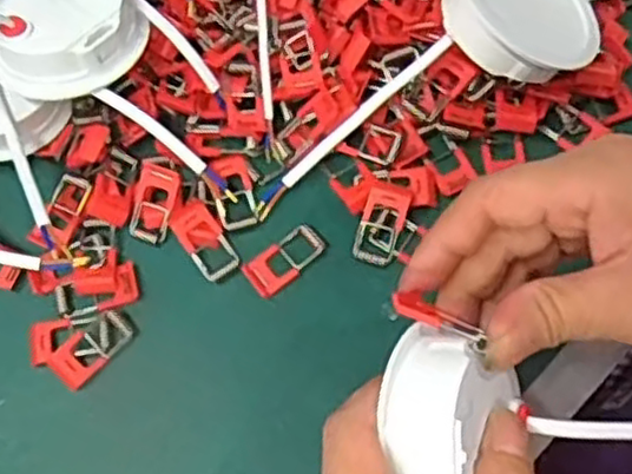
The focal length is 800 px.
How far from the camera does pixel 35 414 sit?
33.8 cm

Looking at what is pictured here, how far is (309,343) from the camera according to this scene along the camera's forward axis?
0.341m

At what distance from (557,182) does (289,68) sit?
6.32 inches

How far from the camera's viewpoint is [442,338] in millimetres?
264

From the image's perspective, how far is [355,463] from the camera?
0.234 meters

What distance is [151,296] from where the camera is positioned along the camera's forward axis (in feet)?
1.156

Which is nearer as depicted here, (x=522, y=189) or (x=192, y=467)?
(x=522, y=189)

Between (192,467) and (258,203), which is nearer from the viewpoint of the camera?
(192,467)

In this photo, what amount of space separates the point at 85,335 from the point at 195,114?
113 mm

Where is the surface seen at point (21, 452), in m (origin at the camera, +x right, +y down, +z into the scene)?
(-0.124, 0.091, 0.334)

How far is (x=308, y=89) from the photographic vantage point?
37.0cm

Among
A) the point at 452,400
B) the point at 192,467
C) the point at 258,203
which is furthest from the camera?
the point at 258,203

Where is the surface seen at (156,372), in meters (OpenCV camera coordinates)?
(-0.068, 0.058, 0.341)

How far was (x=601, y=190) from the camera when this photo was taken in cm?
24.8

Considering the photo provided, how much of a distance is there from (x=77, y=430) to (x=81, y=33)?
16.8 centimetres

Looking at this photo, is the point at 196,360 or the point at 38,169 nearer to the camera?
the point at 196,360

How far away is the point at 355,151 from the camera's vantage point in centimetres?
36.7

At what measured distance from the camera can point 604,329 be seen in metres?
0.256

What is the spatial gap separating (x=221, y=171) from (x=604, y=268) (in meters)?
0.177

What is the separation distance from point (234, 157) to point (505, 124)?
0.403 ft

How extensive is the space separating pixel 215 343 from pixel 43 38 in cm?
14.8

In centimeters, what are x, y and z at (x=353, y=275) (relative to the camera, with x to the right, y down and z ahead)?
(1.6, 1.7, 35.2)

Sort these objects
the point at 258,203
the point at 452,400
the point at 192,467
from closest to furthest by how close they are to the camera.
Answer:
the point at 452,400, the point at 192,467, the point at 258,203
